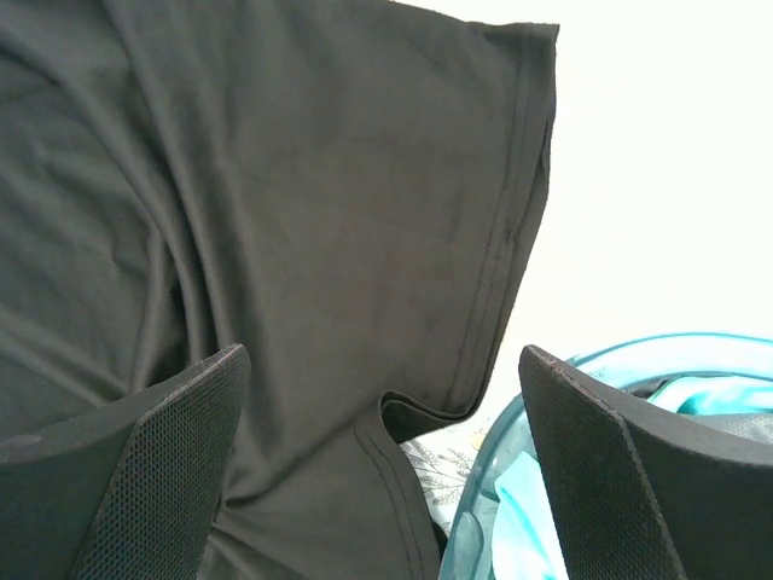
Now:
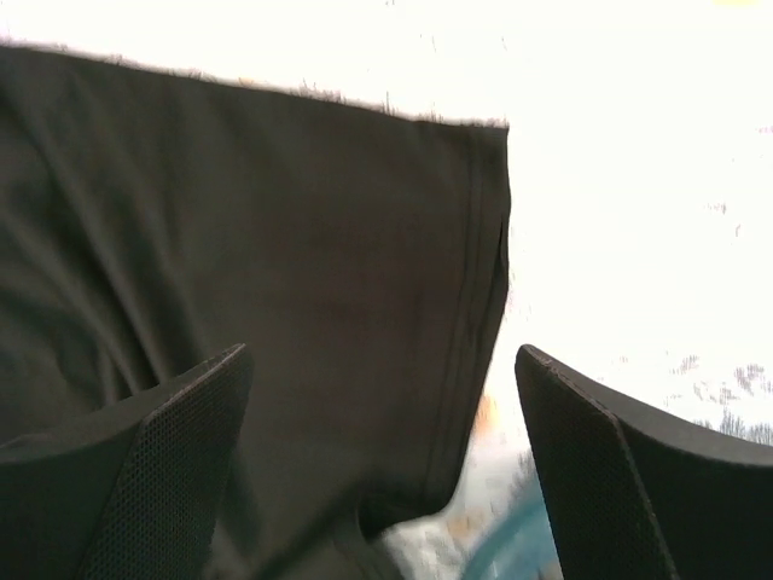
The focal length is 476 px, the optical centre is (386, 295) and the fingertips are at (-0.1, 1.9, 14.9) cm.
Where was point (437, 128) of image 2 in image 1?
[489, 29]
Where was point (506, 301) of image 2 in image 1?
[547, 202]
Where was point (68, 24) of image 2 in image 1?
out of view
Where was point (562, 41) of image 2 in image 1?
out of view
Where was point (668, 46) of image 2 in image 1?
out of view
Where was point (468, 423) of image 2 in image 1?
[498, 332]
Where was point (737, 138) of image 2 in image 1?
out of view
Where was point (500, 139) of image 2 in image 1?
[549, 40]
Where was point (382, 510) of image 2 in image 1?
[406, 413]
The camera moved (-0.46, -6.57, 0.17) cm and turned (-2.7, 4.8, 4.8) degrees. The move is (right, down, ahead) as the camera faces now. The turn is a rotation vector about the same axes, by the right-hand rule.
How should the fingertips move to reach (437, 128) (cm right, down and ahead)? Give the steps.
In image 1: (489, 29)
Lens distortion: small
With the camera's turn undone = (489, 29) rotated by (2.7, -4.8, -4.8) degrees = (426, -4)
Parallax in y = -4 - 128 = -132 px
Pixels from centre = -4 - 295 = -299 px
Depth = (focal length * move down - pixels from centre * move ahead) / parallax = (476 * (-6.57) - (-299) * 0.17) / (-132) = (-3127.32 - (-50.83)) / (-132) = -3076.49 / (-132) = 23.3 cm
Right of the camera = (x - centre x) * depth / focal length = (437 - 386) * 23.3 / 476 = 2.5 cm
Down from the camera = (y - centre y) * depth / focal length = (128 - 295) * 23.3 / 476 = -8.2 cm
Offset = (right, down, depth) - fingertips = (2.5, -8.2, 23.3) - (-0.1, 1.9, 14.9) = (2.6, -10.1, 8.4) cm
Between the fingers? no
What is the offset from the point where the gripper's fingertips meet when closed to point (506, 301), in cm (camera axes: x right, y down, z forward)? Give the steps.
In image 1: (547, 202)
Lens distortion: small
With the camera's turn undone = (547, 202) rotated by (2.7, -4.8, -4.8) degrees = (496, 170)
Parallax in y = 170 - 301 = -131 px
Pixels from centre = 170 - 295 = -125 px
Depth = (focal length * move down - pixels from centre * move ahead) / parallax = (476 * (-6.57) - (-125) * 0.17) / (-131) = (-3127.32 - (-21.25)) / (-131) = -3106.07 / (-131) = 23.7 cm
Right of the camera = (x - centre x) * depth / focal length = (506 - 386) * 23.7 / 476 = 6.0 cm
Down from the camera = (y - centre y) * depth / focal length = (301 - 295) * 23.7 / 476 = 0.3 cm
Offset = (right, down, depth) - fingertips = (6.0, 0.3, 23.7) - (-0.1, 1.9, 14.9) = (6.1, -1.6, 8.8) cm
Between the fingers? no
